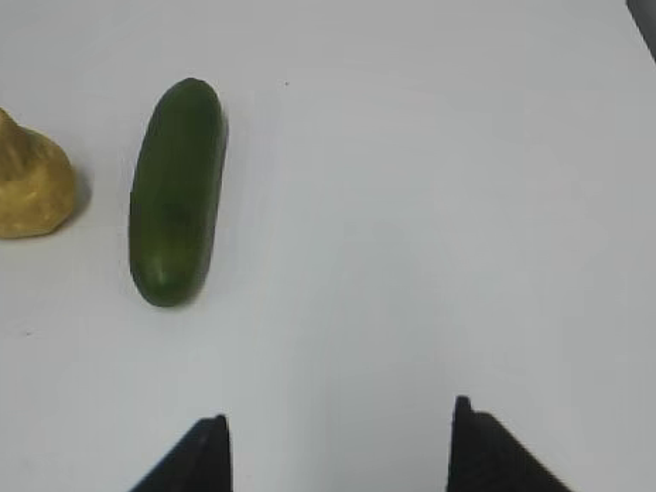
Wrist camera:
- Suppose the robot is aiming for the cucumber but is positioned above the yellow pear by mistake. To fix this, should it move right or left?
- Right.
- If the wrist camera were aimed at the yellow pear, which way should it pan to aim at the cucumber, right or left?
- Right.
